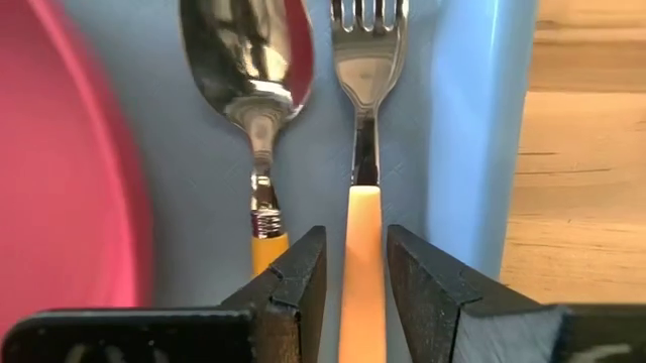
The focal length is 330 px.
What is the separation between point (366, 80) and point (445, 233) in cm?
5.7

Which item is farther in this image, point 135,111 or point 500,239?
point 135,111

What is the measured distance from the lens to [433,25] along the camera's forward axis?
0.344ft

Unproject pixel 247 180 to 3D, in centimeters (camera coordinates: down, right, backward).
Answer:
(0.0, -3.0, -12.6)

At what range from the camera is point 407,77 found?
0.360ft

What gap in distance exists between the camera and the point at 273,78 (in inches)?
4.10

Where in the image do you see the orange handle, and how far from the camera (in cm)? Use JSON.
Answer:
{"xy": [360, 242], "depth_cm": 10.8}

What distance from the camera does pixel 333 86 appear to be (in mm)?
113

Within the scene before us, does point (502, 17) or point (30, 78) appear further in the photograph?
point (30, 78)

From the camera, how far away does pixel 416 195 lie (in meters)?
0.119

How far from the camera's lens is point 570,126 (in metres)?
0.109

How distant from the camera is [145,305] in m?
0.103

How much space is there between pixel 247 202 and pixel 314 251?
5.4 centimetres

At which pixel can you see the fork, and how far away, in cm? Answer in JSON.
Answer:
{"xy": [360, 91], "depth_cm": 10.3}

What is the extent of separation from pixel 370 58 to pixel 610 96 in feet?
0.260

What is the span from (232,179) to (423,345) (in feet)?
0.284

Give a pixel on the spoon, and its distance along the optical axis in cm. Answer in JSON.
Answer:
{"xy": [247, 61], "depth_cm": 10.1}

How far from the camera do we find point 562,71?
105mm

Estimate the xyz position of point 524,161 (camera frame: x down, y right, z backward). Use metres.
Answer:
(-0.007, 0.068, -0.113)

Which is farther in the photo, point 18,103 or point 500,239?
point 18,103
